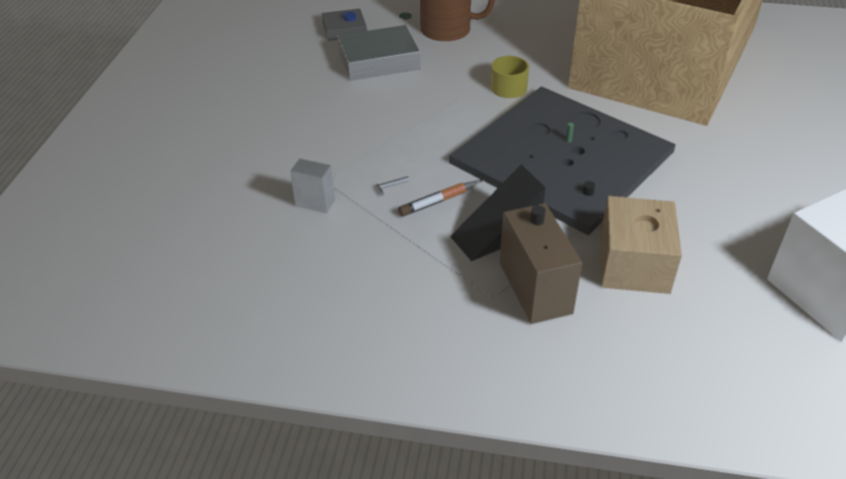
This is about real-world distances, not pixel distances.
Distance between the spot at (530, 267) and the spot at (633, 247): 12 cm
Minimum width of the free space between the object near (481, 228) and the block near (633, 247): 7 cm
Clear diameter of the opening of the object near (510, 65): 5 cm
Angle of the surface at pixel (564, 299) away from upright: 0 deg
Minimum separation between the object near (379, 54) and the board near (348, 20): 4 cm
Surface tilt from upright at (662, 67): 0 deg
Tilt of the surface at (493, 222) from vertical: 54 deg
